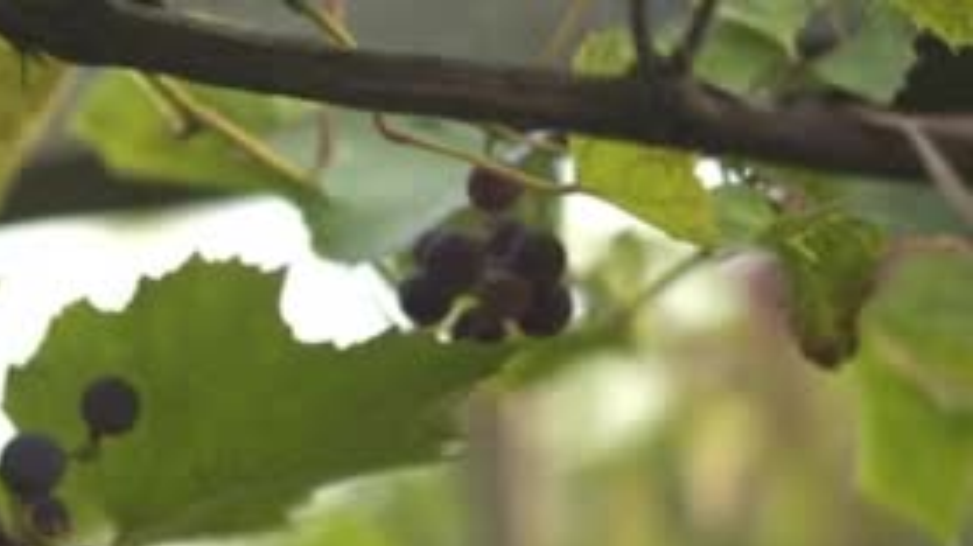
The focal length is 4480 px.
1. How far away does the green grape leaf located at (236, 404) sit from the point where this was shot?
The green grape leaf located at (236, 404) appears at a camera distance of 0.980 m.
2. In this image, which is closer: the spot at pixel (379, 183) or the spot at pixel (904, 446)?
Comparing the spot at pixel (379, 183) with the spot at pixel (904, 446), the nearer to the camera is the spot at pixel (379, 183).
3. Range to the spot at pixel (470, 260)?
The distance between the lens and the spot at pixel (470, 260) is 1.057 m.
4. Judging from the image, how far is the spot at pixel (379, 183) from the green grape leaf located at (236, 404)?
The 3D distance between the spot at pixel (379, 183) and the green grape leaf located at (236, 404) comes to 0.134 m.
